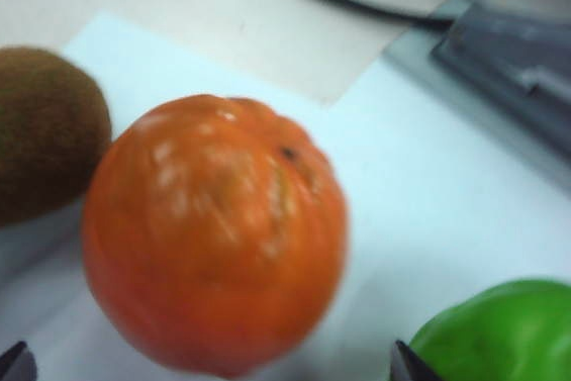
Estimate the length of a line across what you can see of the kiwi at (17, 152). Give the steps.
Physical size ~ 5.7 cm
Endpoints: (17, 48), (17, 221)
Size in the image = 221 - 48 = 173 px
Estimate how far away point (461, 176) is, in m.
0.214
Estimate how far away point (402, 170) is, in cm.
21.0
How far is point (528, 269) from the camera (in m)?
0.193
